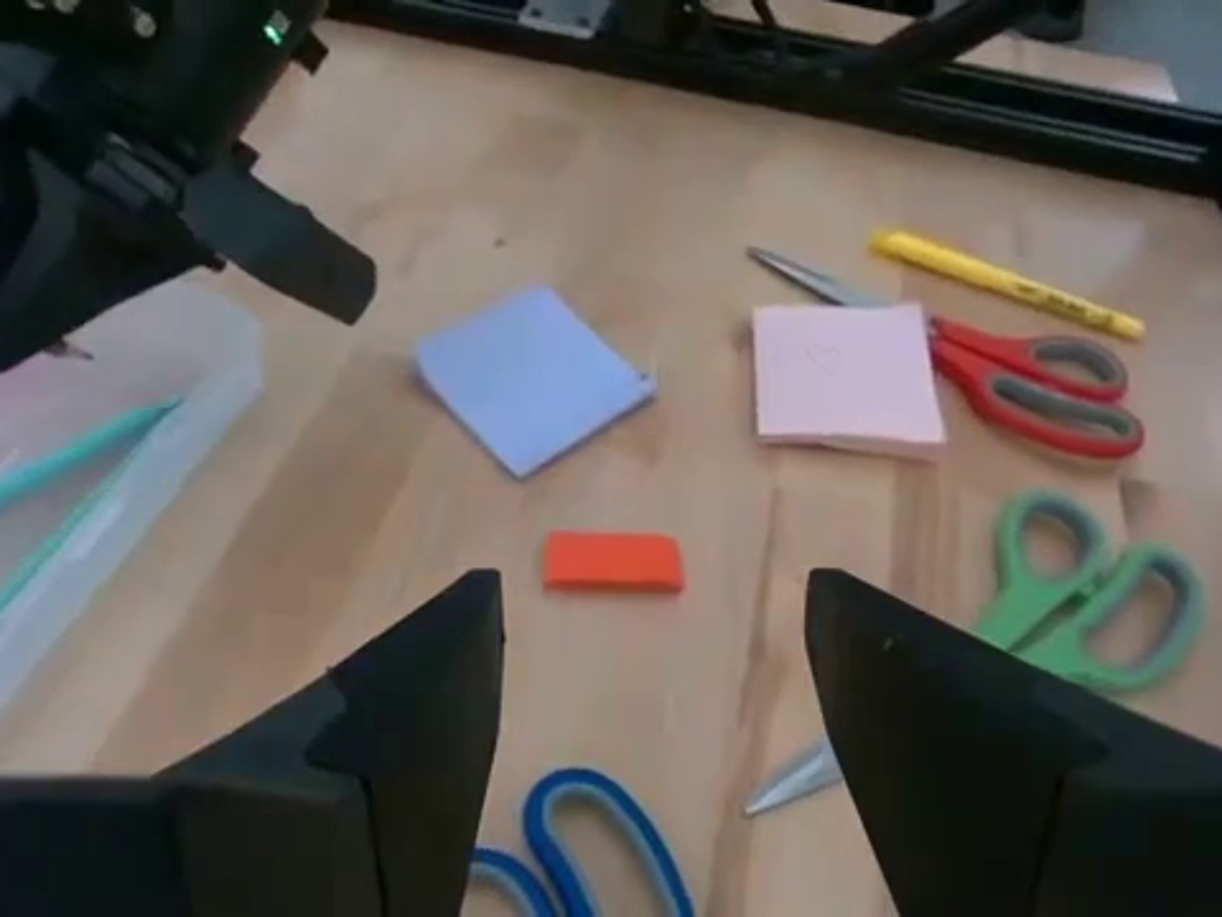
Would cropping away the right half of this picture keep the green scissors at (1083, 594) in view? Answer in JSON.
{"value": "no"}
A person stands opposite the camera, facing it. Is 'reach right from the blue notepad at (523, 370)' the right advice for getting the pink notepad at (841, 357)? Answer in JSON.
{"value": "no"}
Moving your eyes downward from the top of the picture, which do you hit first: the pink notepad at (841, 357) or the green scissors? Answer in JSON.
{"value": "the pink notepad"}
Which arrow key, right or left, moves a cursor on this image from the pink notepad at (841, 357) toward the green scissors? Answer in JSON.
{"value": "right"}
